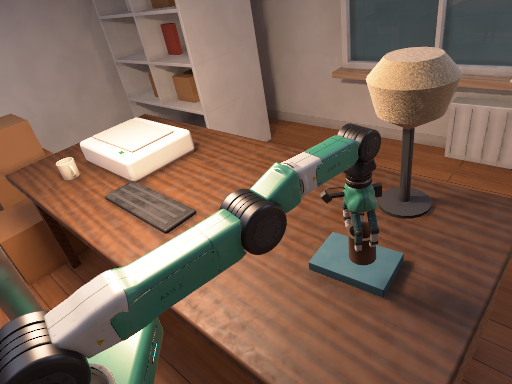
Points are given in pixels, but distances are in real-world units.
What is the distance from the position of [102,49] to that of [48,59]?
553 millimetres

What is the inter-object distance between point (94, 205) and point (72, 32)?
2.718 m

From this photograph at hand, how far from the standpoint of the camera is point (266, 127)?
12.114 feet

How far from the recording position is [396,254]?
41.89 inches

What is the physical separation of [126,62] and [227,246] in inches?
135.32

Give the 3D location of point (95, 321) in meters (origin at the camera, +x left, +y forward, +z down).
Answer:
(0.220, 0.499, 0.178)

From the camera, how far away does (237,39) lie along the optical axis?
311.9cm

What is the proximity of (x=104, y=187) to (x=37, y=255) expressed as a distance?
1047 millimetres

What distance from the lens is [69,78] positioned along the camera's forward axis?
3.659 m

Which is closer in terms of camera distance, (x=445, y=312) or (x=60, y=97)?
(x=445, y=312)

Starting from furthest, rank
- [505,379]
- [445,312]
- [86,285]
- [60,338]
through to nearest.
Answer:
1. [505,379]
2. [445,312]
3. [86,285]
4. [60,338]

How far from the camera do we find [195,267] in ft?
1.903

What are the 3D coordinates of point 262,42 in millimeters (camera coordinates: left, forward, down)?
(-68, 3823, -1571)

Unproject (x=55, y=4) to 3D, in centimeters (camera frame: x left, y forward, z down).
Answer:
(187.6, 340.6, -175.5)

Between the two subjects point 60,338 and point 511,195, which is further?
point 511,195

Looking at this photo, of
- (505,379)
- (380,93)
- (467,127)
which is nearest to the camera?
(380,93)

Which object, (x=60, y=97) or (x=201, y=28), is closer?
(x=201, y=28)

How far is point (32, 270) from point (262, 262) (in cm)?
199.4

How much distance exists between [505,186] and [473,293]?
196.0 centimetres

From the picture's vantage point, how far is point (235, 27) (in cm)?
307.0

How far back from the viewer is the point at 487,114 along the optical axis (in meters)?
2.559

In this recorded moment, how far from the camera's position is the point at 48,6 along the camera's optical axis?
11.054 feet

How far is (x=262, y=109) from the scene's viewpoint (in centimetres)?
357.9
